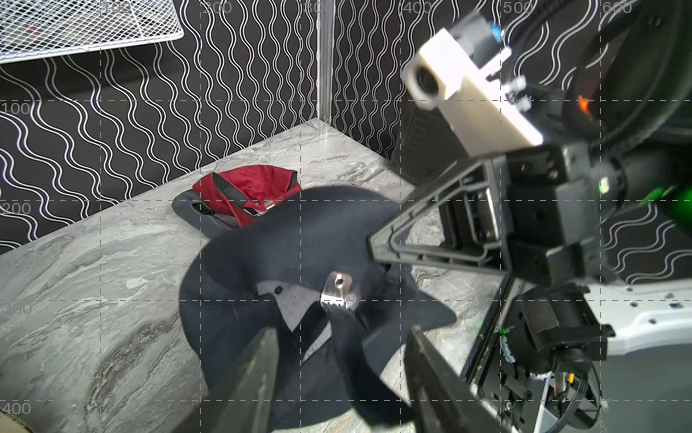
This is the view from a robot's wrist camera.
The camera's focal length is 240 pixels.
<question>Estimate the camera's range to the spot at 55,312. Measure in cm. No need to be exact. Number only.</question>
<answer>38</answer>
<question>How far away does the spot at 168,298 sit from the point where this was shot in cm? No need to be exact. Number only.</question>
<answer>41</answer>
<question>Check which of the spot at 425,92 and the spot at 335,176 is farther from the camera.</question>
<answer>spot at 335,176</answer>
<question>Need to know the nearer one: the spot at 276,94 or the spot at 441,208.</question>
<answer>spot at 441,208</answer>
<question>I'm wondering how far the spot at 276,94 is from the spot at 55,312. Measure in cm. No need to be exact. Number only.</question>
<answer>64</answer>
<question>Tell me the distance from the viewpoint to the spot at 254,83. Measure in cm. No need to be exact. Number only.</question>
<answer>66</answer>
